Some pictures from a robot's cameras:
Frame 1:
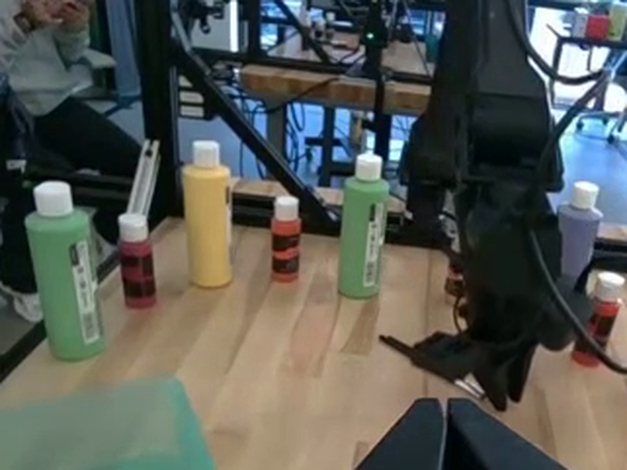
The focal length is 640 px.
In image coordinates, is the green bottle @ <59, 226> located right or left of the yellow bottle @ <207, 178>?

Left.

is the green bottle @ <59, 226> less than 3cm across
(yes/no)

No.

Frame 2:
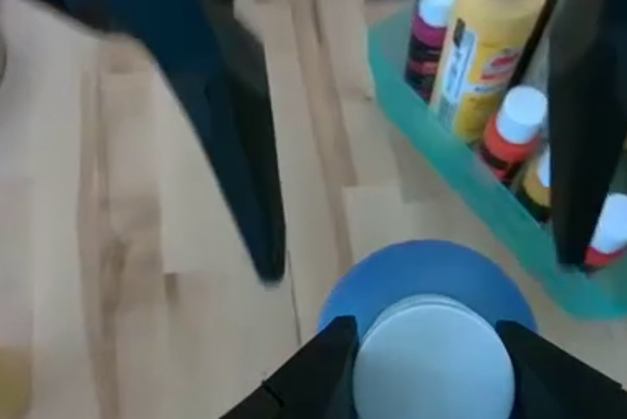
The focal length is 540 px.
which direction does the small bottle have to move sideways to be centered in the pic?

Left.

